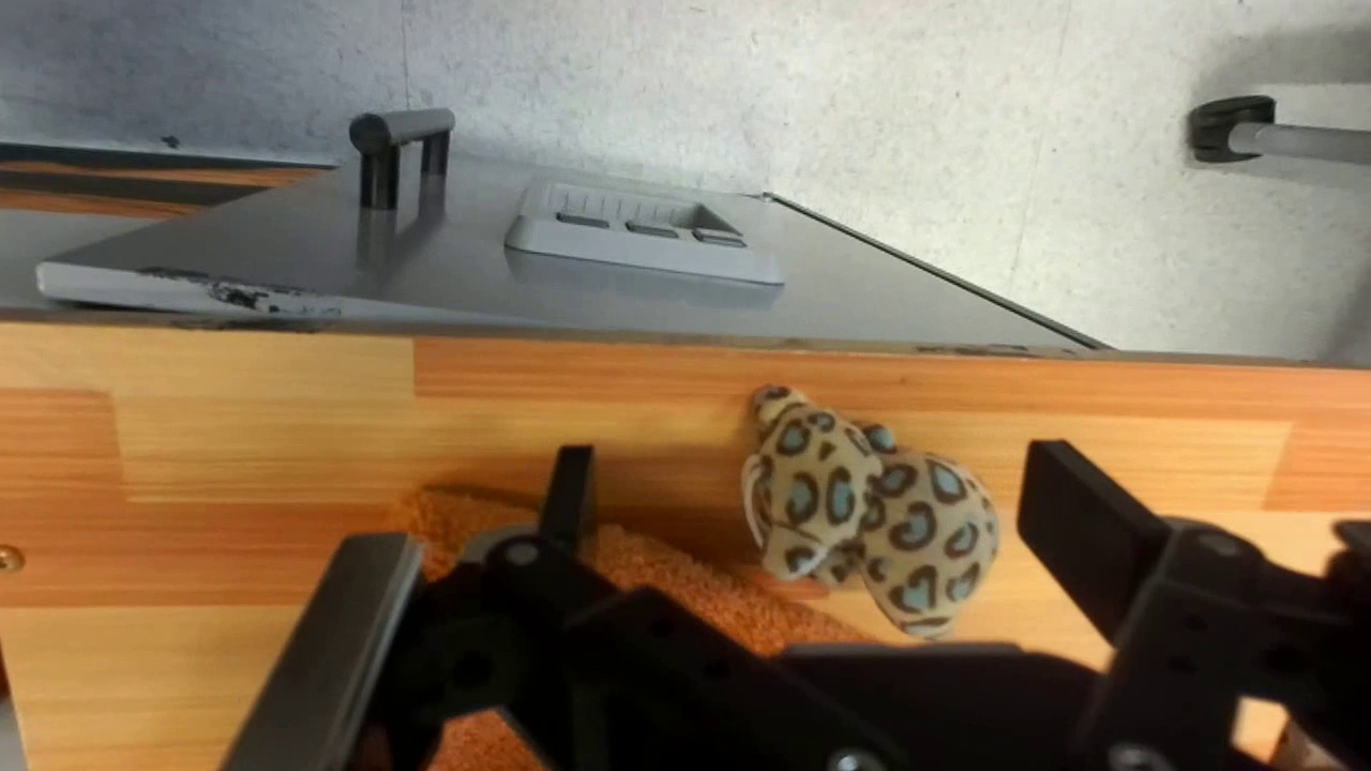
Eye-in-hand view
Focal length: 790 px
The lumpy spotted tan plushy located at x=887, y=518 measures 4 cm across.
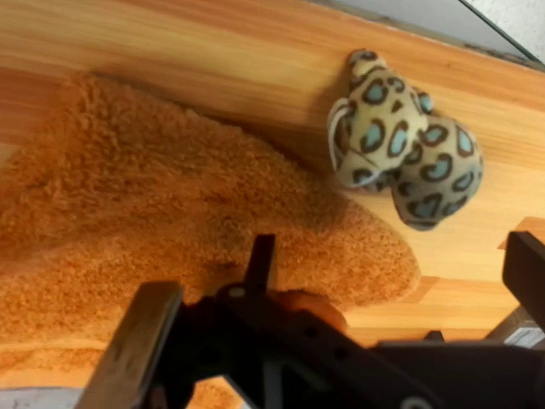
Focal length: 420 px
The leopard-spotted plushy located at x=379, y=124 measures 6 cm across.
